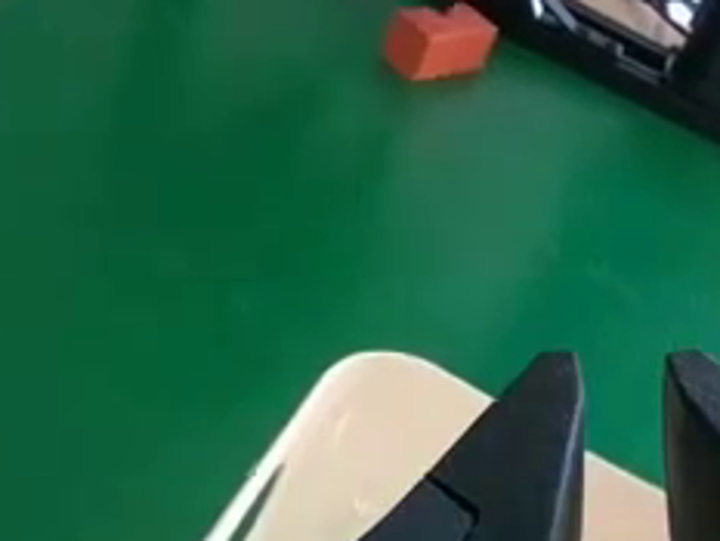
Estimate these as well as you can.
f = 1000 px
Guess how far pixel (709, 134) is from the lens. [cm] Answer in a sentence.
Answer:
The range from the camera to pixel (709, 134) is 62.3 cm.
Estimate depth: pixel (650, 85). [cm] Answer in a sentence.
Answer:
From the lens, pixel (650, 85) is about 62.1 cm away.
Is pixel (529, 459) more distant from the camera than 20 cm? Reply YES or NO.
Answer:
NO
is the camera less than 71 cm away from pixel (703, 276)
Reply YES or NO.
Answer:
YES
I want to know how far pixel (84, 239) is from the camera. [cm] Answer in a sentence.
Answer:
Along the camera's viewing axis, pixel (84, 239) is 39.6 cm out.
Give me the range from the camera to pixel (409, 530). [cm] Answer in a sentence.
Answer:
Seen from the camera, pixel (409, 530) lies at a depth of 6.8 cm.
